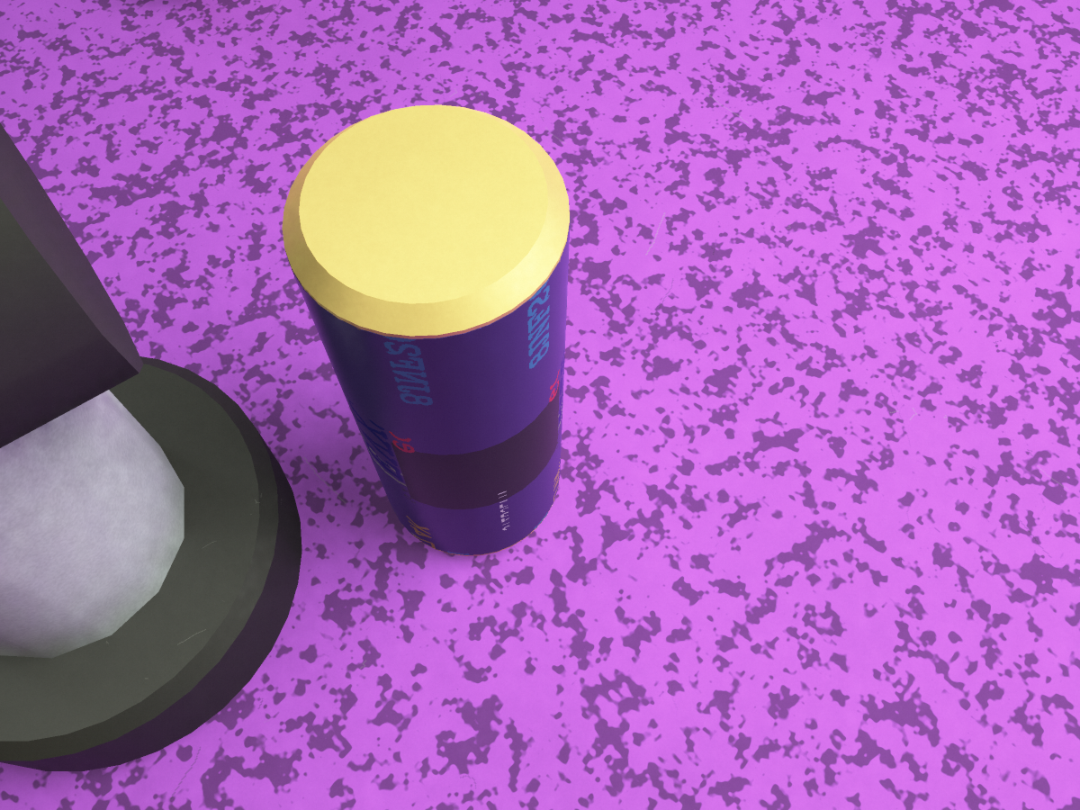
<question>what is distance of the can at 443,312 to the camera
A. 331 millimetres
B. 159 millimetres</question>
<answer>B</answer>
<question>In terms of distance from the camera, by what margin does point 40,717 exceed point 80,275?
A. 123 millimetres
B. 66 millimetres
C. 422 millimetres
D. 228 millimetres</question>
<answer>B</answer>
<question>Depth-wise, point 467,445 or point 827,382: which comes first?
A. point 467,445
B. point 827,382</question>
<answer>A</answer>
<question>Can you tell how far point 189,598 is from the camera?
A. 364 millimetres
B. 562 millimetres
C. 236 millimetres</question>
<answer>C</answer>
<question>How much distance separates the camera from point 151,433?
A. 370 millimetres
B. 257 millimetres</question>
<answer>B</answer>
